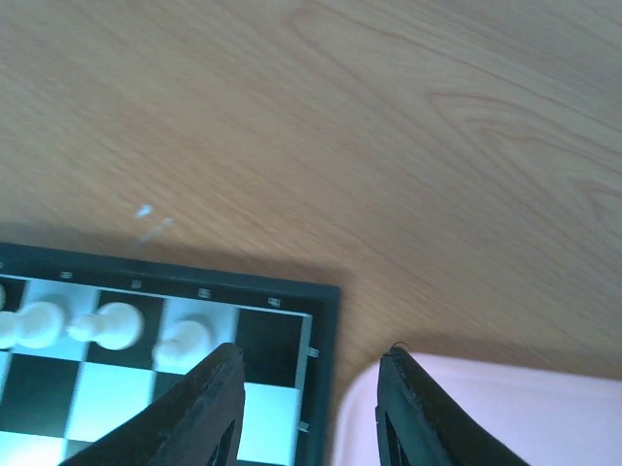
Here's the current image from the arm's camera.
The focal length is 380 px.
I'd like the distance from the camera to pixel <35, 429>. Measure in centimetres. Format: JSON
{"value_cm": 16}

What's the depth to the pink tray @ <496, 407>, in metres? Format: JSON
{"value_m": 0.18}

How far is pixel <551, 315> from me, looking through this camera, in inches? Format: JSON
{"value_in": 8}

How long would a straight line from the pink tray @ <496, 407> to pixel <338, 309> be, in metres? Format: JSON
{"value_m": 0.09}

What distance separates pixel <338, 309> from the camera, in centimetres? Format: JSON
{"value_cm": 17}

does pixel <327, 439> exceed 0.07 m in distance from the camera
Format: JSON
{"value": true}

